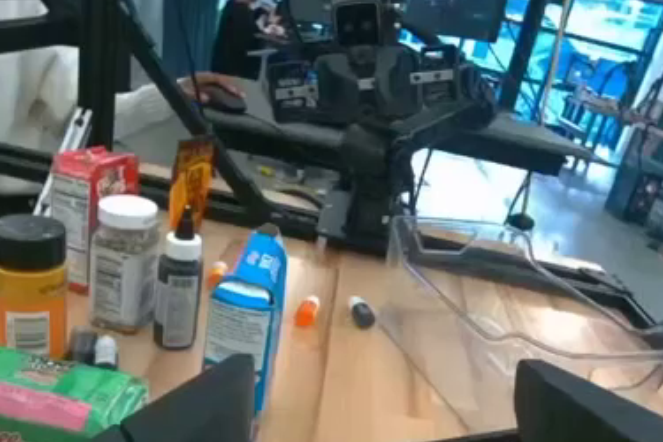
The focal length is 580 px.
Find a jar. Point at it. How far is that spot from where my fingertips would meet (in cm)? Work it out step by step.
Where the fingertips would meet: pixel (397, 377), depth ≈ 10.9 cm
Jar: pixel (124, 241), depth ≈ 43.0 cm
Ahead = object depth - fingertip depth = 43.0 - 10.9 = 32.1 cm
Right of the fingertips ≈ -17.4 cm
Down from the fingertips ≈ -4.7 cm
Total distance = √(ahead² + right² + down²) = √(32.1² + (-17.4)² + (-4.7)²) = 36.8 cm
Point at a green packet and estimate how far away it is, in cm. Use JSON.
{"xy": [18, 407], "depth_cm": 21.1}
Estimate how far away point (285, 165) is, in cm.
110.7
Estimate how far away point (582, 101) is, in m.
4.384
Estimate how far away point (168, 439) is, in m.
0.071
